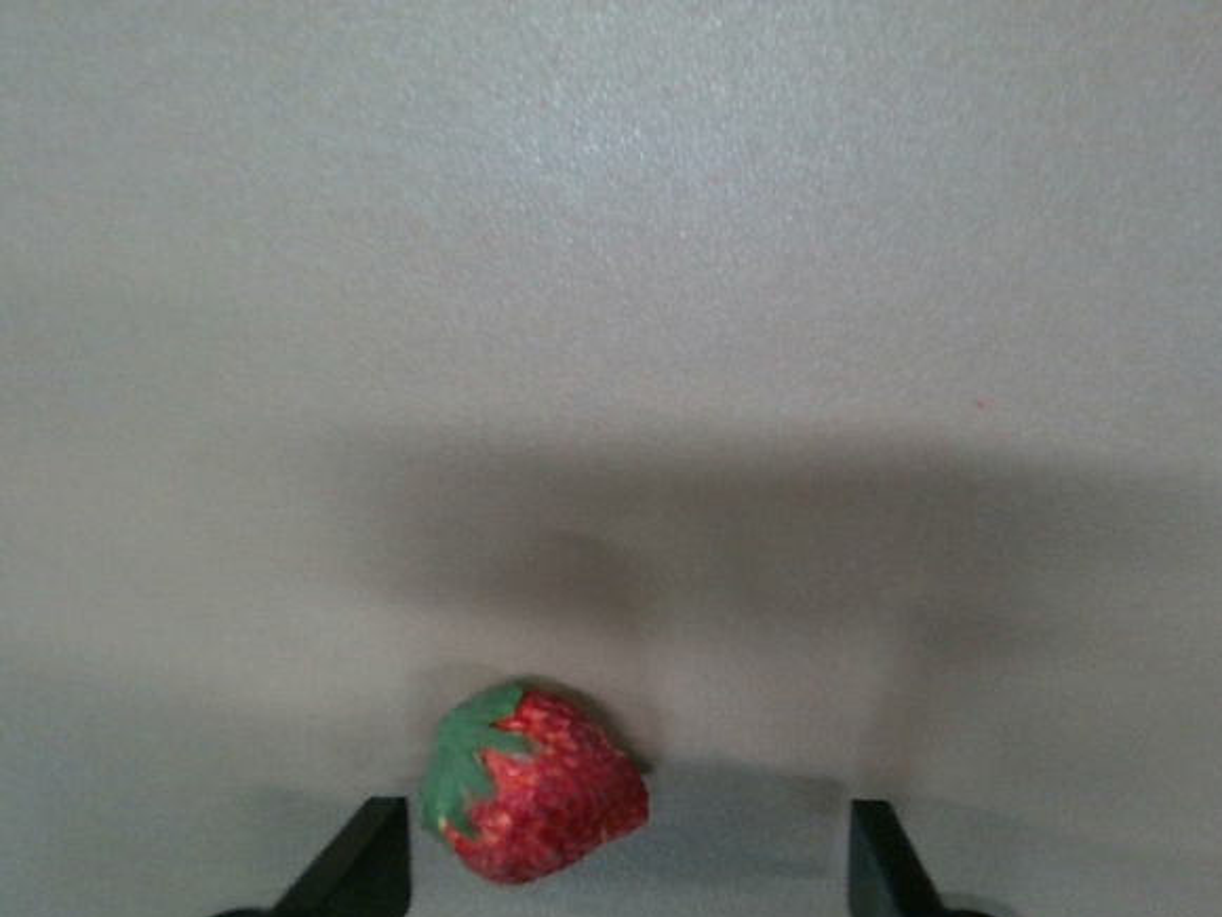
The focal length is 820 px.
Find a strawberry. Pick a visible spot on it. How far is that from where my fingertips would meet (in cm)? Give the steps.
Where the fingertips would meet: pixel (629, 824), depth ~ 16.4 cm
Strawberry: pixel (527, 789), depth ~ 13.0 cm
Forward = object depth - fingertip depth = 13.0 - 16.4 = -3.4 cm
Right of the fingertips ~ -1.4 cm
Down from the fingertips ~ -1.9 cm
Straight-line distance = sqrt(forward**2 + right**2 + down**2) = sqrt((-3.4)**2 + (-1.4)**2 + (-1.9)**2) = 4.1 cm
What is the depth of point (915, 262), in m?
0.127
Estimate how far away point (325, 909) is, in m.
0.117
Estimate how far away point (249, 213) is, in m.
0.132
